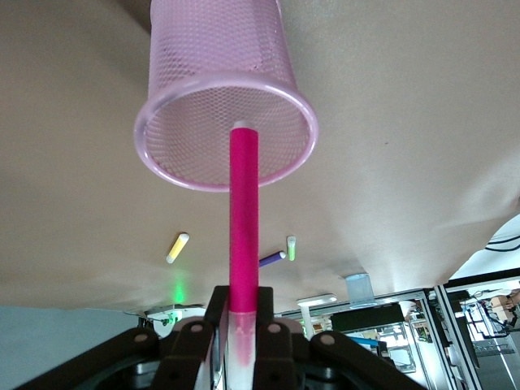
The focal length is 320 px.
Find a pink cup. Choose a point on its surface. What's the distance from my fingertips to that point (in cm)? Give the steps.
Where the fingertips would meet: at (242, 317), depth ≈ 16.4 cm
Pink cup: at (183, 142), depth ≈ 19.3 cm
Forward = object depth − fingertip depth = 19.3 − 16.4 = 2.9 cm
Right of the fingertips ≈ -3.8 cm
Down from the fingertips ≈ -9.7 cm
Distance = √(forward² + right² + down²) = √(2.9² + (-3.8)² + (-9.7)²) = 10.8 cm
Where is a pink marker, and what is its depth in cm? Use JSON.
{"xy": [242, 211], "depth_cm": 15.0}
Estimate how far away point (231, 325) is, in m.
0.146
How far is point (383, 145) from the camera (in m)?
0.353
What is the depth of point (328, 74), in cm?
25.0
